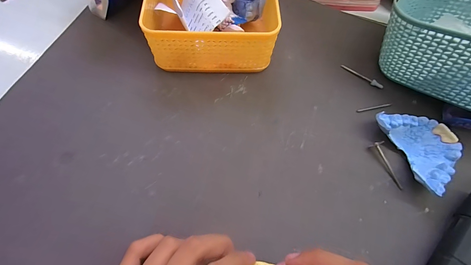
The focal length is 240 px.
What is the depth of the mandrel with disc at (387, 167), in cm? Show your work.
Edges: (369, 145), (402, 189)
True size ≈ 5.1 cm
Size in the image = √((402 − 369)² + (189 − 145)²) = 55 px
Distance from the camera = focal length × true size ÷ size in the image = 240 × 5.1 ÷ 55 = 22.3 cm
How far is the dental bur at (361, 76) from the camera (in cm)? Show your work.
Edges: (340, 66), (383, 86)
True size ≈ 5.3 cm
Size in the image = √((383 − 340)² + (86 − 66)²) = 47 px
Distance from the camera = focal length × true size ÷ size in the image = 240 × 5.3 ÷ 47 = 27.1 cm
